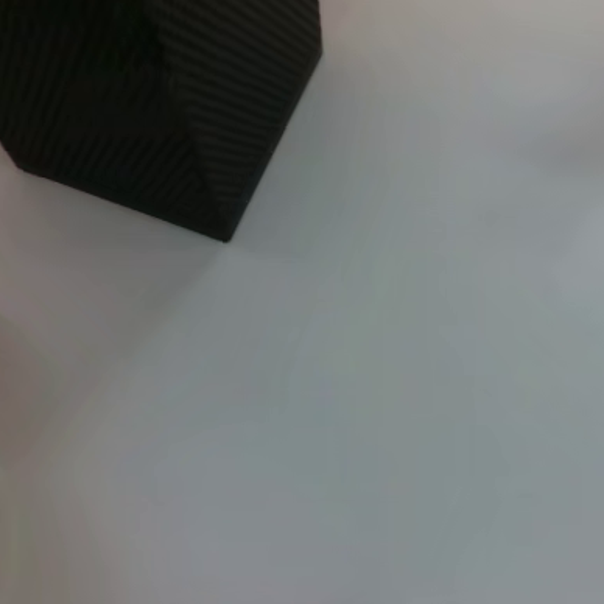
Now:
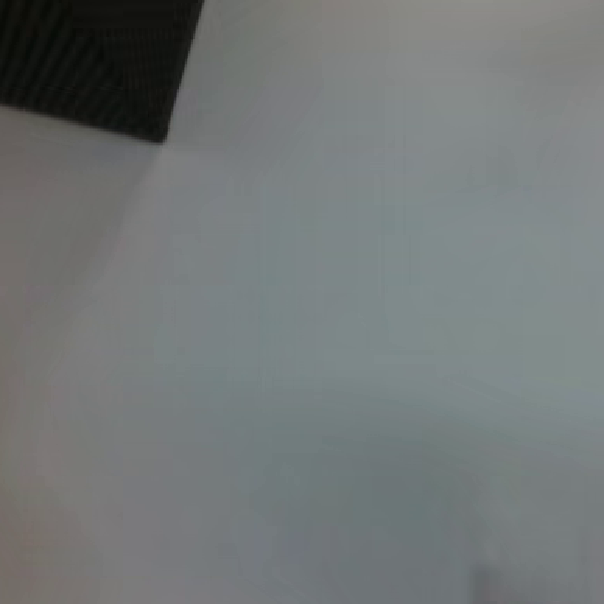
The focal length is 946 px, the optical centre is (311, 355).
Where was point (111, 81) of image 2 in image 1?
[198, 184]
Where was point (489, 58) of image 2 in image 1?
[491, 210]
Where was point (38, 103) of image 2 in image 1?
[137, 201]
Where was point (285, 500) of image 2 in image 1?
[285, 535]
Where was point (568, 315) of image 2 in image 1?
[535, 413]
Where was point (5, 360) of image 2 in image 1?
[75, 395]
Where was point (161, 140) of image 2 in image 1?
[227, 240]
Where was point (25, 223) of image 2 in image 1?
[110, 291]
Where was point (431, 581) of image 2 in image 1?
out of view
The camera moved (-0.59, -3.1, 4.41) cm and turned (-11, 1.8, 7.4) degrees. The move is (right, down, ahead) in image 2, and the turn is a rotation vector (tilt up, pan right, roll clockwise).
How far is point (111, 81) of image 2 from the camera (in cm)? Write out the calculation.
In image 1: (198, 184)
Lens distortion: small
Without the rotation = (198, 184) rotated by (11, -1.8, -7.4) degrees = (126, 6)
Parallax in y = 6 - 81 = -75 px
Pixels from centre = 6 - 355 = -349 px
Depth = (focal length × move down - pixels from centre × move ahead) / parallax = (946 × (-3.1) - (-349) × 4.41) / (-75) = (-2932.6 - (-1539.09)) / (-75) = -1393.51 / (-75) = 18.6 cm
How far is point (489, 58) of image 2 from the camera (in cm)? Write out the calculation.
In image 1: (491, 210)
Lens distortion: small
Without the rotation = (491, 210) rotated by (11, -1.8, -7.4) degrees = (436, -4)
Parallax in y = -4 - 58 = -62 px
Pixels from centre = -4 - 355 = -359 px
Depth = (focal length × move down - pixels from centre × move ahead) / parallax = (946 × (-3.1) - (-359) × 4.41) / (-62) = (-2932.6 - (-1583.19)) / (-62) = -1349.41 / (-62) = 21.8 cm
